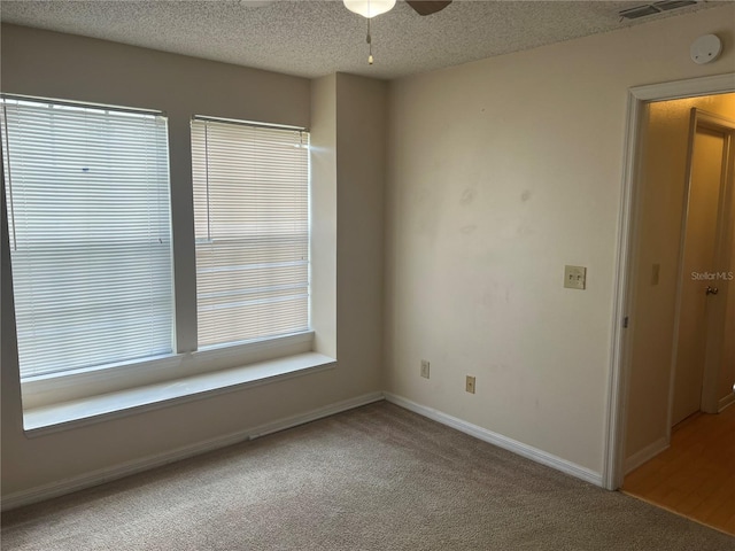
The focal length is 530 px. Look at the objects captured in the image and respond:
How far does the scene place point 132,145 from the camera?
3.12 metres

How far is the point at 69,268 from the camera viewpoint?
2.97 m

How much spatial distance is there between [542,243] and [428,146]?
3.59 feet

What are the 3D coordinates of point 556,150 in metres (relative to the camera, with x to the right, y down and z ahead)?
(1.06, -0.70, 2.97)

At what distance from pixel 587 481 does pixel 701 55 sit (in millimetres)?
2223

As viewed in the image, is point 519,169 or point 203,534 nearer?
point 203,534

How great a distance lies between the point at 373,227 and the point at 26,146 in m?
2.22

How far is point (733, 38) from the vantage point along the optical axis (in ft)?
7.56

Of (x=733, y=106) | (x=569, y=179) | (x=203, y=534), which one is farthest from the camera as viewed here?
(x=733, y=106)

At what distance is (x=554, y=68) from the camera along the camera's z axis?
9.64 ft

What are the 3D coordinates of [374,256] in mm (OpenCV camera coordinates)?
(57, -144, 4023)

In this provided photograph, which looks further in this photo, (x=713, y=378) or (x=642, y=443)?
(x=713, y=378)

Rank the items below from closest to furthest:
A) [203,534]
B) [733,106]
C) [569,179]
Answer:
[203,534]
[569,179]
[733,106]

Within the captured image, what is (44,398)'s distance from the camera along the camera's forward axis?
295 centimetres

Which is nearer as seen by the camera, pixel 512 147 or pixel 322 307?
pixel 512 147

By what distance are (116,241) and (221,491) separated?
155cm

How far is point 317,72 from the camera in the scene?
3.63 m

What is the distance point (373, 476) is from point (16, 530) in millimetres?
1751

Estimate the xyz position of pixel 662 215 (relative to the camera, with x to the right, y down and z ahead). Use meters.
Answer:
(1.68, -0.34, 3.02)

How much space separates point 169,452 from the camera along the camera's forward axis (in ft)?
10.3

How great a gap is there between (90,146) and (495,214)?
2.41 metres

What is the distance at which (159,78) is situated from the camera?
312 cm

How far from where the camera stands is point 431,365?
12.5 feet
